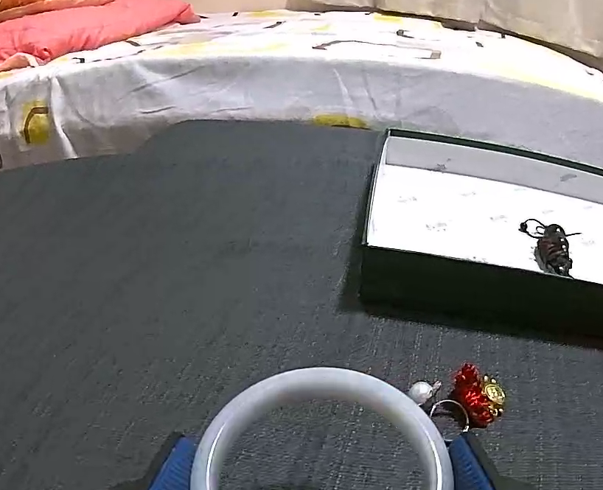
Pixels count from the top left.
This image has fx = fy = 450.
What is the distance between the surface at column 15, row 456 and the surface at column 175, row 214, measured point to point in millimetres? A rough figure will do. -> 212
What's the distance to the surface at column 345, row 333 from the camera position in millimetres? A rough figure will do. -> 222
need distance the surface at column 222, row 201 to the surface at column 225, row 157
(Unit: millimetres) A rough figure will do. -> 103
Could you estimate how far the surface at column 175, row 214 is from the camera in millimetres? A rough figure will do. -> 332
